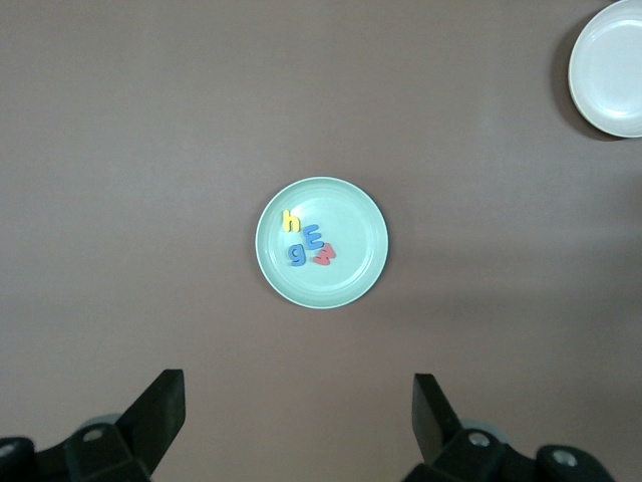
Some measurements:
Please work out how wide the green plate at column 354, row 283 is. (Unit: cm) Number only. 20.2
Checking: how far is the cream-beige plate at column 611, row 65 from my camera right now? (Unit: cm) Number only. 58.5
